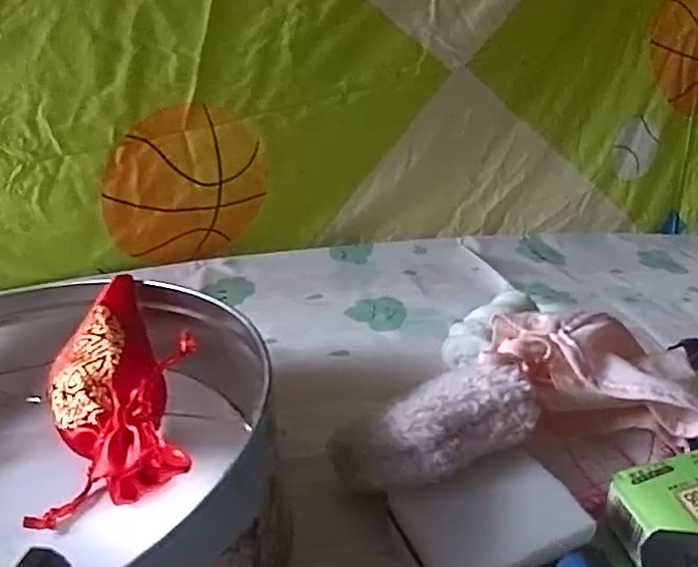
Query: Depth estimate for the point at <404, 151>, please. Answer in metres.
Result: Approximately 0.555 m.
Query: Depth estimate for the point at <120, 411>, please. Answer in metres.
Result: Approximately 0.237 m.
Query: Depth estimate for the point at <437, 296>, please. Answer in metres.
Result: Approximately 0.454 m.
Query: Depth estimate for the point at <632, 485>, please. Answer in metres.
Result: Approximately 0.196 m.
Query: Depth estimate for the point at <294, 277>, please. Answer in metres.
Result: Approximately 0.515 m.
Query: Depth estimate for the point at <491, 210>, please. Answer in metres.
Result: Approximately 0.600 m.
